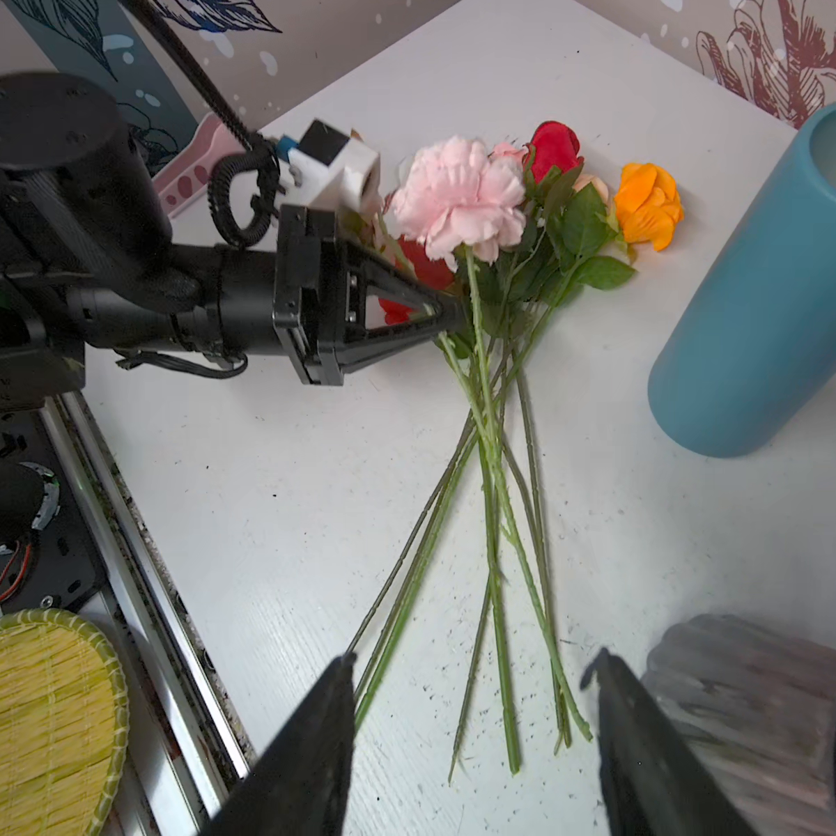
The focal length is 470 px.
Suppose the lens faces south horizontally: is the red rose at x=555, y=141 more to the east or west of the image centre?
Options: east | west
west
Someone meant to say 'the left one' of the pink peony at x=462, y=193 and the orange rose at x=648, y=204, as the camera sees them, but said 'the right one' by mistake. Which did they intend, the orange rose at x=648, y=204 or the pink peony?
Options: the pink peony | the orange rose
the pink peony
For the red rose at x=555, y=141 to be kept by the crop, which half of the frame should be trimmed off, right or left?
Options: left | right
left
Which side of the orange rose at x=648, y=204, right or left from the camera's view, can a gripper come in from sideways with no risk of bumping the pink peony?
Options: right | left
right
